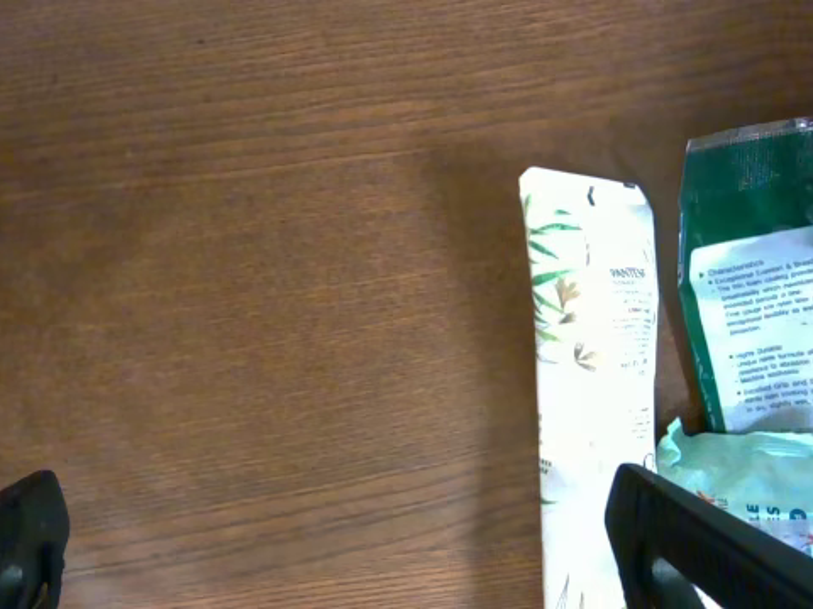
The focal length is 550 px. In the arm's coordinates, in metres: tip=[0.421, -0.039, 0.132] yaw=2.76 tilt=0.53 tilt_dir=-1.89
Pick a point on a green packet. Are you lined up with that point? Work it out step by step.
Green packet: pixel (781, 183)
Where the gripper would land: (349, 408)
Offset right in the picture ≈ 0.176 m
Offset up in the picture ≈ 0.094 m
Picture right, in the arm's axes = (cos(yaw), sin(yaw)) = (cos(2.76), sin(2.76)) = (-0.928, 0.372)
Picture up, in the arm's axes = (-sin(yaw), cos(yaw)) = (-0.372, -0.928)
Move = offset right * picture right + offset up * picture up = 0.176 * (-0.928, 0.372) + 0.094 * (-0.372, -0.928) = (-0.198, -0.022) m
Goal = tip + move = (0.421, -0.039) + (-0.198, -0.022) = (0.223, -0.061) m
Length of the move = sqrt((-0.198)^2 + (-0.022)^2) = 0.199 m
Lined up (within 0.02 m)? 0.199 >= 0.02, so no
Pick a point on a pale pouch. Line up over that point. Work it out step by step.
Pale pouch: pixel (585, 212)
Where the gripper would land: (349, 408)
Offset right in the picture ≈ 0.088 m
Offset up in the picture ≈ 0.077 m
Picture right, in the arm's axes = (cos(yaw), sin(yaw)) = (cos(2.76), sin(2.76)) = (-0.928, 0.372)
Picture up, in the arm's axes = (-sin(yaw), cos(yaw)) = (-0.372, -0.928)
Move = offset right * picture right + offset up * picture up = 0.088 * (-0.928, 0.372) + 0.077 * (-0.372, -0.928) = (-0.110, -0.039) m
Goal = tip + move = (0.421, -0.039) + (-0.110, -0.039) = (0.311, -0.078) m
Length of the move = sqrt((-0.110)^2 + (-0.039)^2) = 0.117 m
Lined up to begin with (within 0.02 m)? 0.117 >= 0.02, so no
